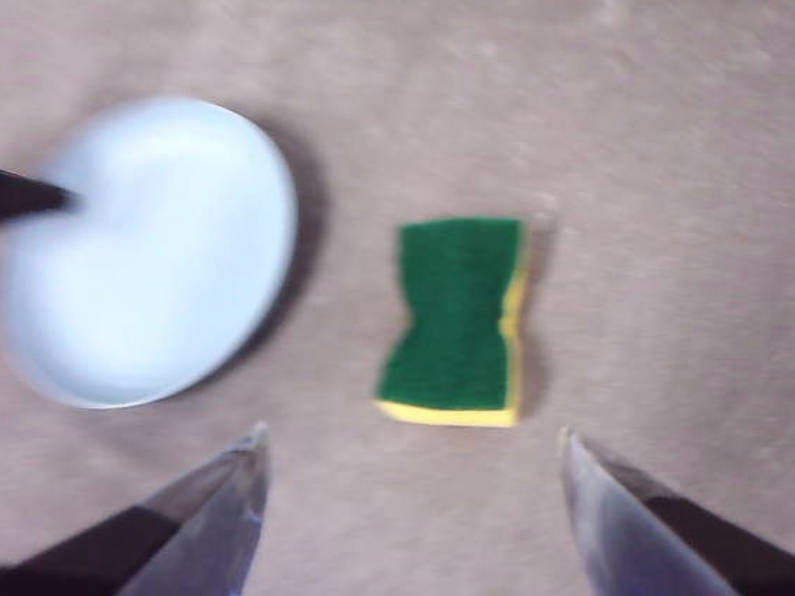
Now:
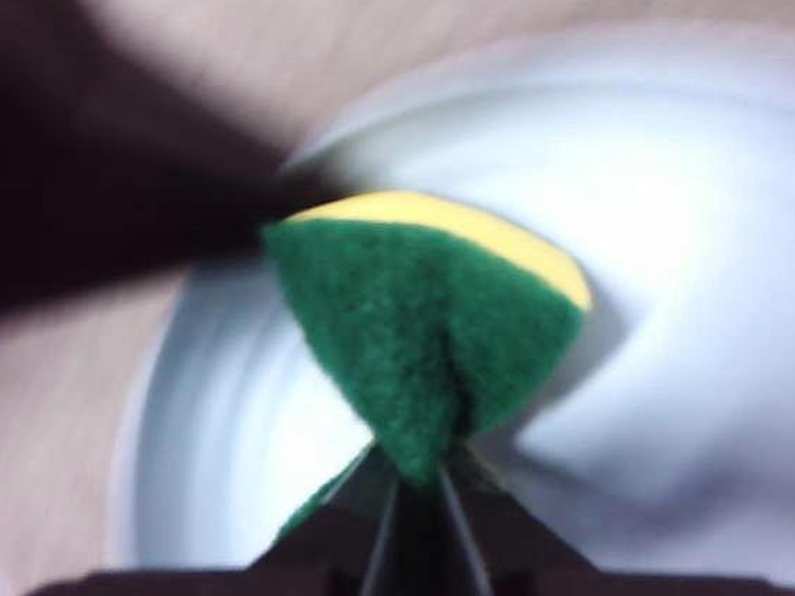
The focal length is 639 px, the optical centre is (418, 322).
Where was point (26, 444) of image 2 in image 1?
out of view
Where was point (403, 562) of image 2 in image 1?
on the gripper
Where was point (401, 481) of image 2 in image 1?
on the gripper
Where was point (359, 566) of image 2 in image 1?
on the gripper
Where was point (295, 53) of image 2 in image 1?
[44, 162]
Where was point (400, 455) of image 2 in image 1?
on the gripper
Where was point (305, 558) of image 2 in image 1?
on the gripper
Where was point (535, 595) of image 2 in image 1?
on the gripper
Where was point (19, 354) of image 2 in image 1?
out of view
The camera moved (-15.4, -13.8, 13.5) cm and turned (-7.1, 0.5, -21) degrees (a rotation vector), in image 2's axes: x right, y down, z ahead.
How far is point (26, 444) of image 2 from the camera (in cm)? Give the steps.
In image 1: out of view, so can't triangulate
Depth by eye ≈ 29.4 cm
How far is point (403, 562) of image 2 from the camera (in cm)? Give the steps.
In image 1: it moves with the camera, so can't triangulate
Depth by eye ≈ 11.6 cm
